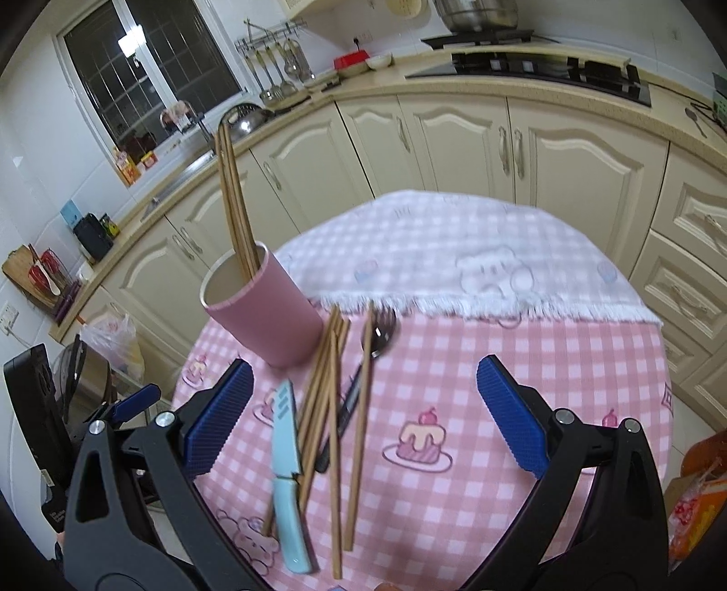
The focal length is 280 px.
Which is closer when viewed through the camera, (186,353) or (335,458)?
(335,458)

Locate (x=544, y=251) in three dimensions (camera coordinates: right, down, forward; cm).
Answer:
(18.8, -3.0, 25.3)

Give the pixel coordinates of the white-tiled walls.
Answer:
[41,150]

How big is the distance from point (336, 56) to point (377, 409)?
1949 millimetres

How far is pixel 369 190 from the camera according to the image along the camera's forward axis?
1389 mm

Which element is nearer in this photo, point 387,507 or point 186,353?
point 387,507

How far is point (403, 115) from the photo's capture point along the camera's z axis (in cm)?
82.5

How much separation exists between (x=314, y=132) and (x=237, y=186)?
100.1cm

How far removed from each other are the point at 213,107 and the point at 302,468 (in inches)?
69.95

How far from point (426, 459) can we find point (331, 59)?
6.486ft

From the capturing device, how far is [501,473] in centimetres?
14.8

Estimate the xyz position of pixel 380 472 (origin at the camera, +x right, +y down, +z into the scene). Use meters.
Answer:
(0.011, 0.148, 0.180)

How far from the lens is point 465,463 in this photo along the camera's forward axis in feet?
0.536

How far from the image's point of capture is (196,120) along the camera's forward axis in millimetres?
1049

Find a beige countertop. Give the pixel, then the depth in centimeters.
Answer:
[500,86], 48.1 centimeters

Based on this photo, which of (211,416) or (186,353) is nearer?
(211,416)

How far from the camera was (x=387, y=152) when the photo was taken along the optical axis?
3.474ft

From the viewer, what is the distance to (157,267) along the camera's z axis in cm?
91.1

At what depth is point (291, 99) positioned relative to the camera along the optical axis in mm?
1310
